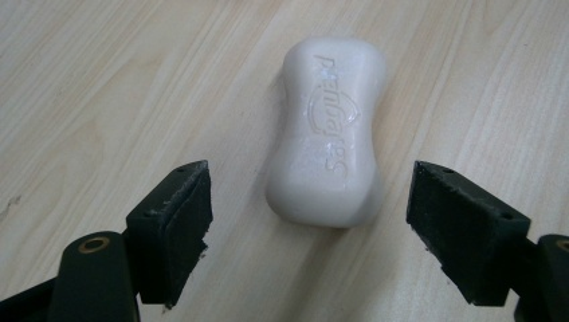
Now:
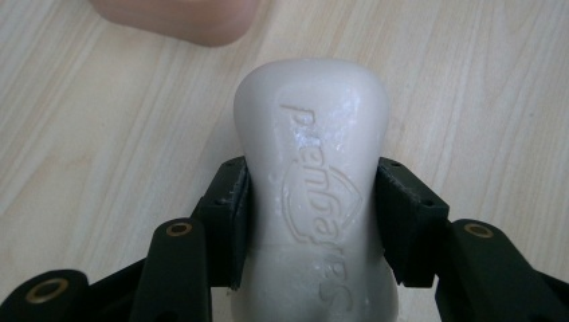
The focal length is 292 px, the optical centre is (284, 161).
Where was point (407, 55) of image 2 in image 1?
out of view
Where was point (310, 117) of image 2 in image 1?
moved
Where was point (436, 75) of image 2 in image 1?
[439, 12]
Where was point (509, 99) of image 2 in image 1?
[504, 31]
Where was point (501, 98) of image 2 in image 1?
[497, 30]
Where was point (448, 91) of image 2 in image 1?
[449, 24]
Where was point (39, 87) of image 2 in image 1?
[132, 15]
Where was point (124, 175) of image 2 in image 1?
[182, 73]
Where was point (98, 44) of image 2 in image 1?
out of view
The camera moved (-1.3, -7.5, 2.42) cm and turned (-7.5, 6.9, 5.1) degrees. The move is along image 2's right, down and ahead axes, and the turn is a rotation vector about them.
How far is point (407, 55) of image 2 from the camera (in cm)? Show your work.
Same point in image 1: out of view, so can't triangulate
Depth ≈ 14.5 cm
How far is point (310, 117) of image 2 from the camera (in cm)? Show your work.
Same point in image 1: it moved, so can't triangulate
Depth ≈ 7.5 cm
